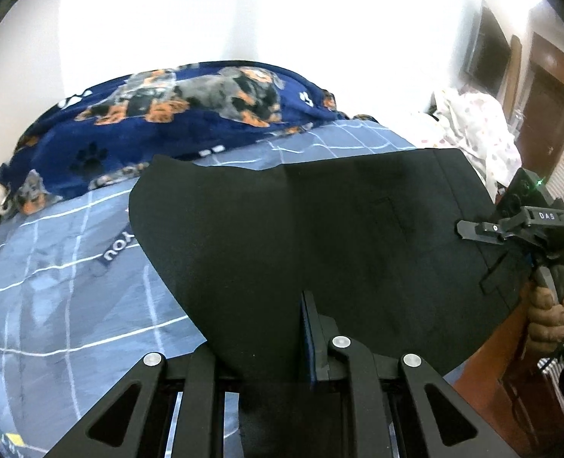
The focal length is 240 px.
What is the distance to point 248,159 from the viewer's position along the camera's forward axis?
1.337 ft

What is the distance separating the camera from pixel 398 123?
0.862 metres

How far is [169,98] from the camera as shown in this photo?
0.343 m

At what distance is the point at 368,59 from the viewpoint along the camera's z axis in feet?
1.993

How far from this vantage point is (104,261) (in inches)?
9.26

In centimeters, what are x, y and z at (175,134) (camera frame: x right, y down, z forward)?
(-18.2, -16.4, 35.1)

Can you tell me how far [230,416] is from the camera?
15.0 cm

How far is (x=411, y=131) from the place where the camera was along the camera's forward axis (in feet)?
2.691

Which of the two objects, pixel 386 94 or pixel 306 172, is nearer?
pixel 306 172

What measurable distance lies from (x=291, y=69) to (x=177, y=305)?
0.636 m

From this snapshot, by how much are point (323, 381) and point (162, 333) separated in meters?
0.192

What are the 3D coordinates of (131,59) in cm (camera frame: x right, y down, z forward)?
(-33.3, -37.9, 33.7)

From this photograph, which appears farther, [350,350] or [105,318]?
[105,318]

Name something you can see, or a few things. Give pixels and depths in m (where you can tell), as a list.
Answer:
- bed (51,274)
- black pants (318,243)
- dark-blue dog-print blanket (165,121): 0.336 m

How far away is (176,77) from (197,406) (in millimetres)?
530

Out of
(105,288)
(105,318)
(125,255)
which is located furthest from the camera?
(125,255)

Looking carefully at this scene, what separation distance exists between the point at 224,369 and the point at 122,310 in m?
0.202

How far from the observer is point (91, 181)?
0.303 m
